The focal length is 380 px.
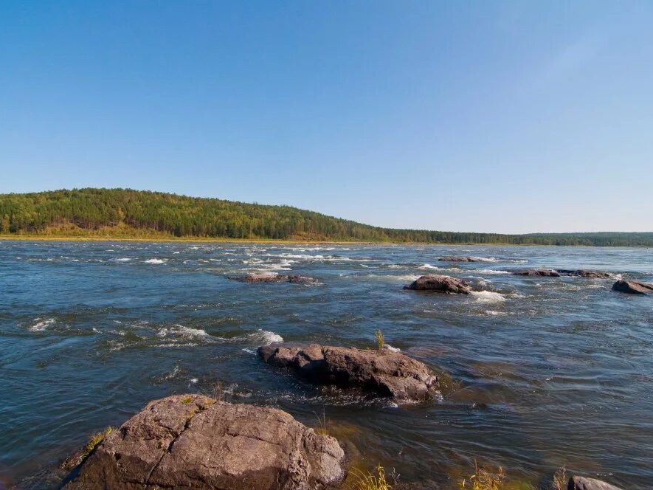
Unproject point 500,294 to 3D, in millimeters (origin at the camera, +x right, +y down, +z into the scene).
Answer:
(11349, 3284, 24951)

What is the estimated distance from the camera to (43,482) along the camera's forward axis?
5184 millimetres

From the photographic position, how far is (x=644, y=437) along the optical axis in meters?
6.88

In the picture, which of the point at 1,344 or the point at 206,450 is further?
the point at 1,344

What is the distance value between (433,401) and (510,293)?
20274 mm

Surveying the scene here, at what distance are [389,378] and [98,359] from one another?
7994 millimetres

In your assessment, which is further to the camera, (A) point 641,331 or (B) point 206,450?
(A) point 641,331

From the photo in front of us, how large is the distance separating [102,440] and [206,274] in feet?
93.4

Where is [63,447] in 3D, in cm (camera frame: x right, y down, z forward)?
(-434, 335, 610)

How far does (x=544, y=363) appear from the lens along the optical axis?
1102cm

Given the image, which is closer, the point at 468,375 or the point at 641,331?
the point at 468,375

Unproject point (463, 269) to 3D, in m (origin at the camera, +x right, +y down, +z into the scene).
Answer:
(16.47, 3.05, 46.08)

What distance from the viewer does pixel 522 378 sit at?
972cm

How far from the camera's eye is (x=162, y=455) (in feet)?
16.6

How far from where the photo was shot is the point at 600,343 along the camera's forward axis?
13374 mm

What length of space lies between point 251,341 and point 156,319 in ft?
16.6

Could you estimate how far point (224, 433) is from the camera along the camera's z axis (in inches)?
214

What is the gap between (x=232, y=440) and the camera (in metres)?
5.33

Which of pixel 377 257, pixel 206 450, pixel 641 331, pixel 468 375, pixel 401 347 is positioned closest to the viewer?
pixel 206 450

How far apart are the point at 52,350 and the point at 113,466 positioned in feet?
26.1

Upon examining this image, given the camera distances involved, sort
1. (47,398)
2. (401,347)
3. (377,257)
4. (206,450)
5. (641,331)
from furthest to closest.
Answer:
(377,257) > (641,331) > (401,347) > (47,398) > (206,450)

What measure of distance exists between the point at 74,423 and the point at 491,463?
729 centimetres

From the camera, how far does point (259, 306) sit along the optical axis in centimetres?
1899
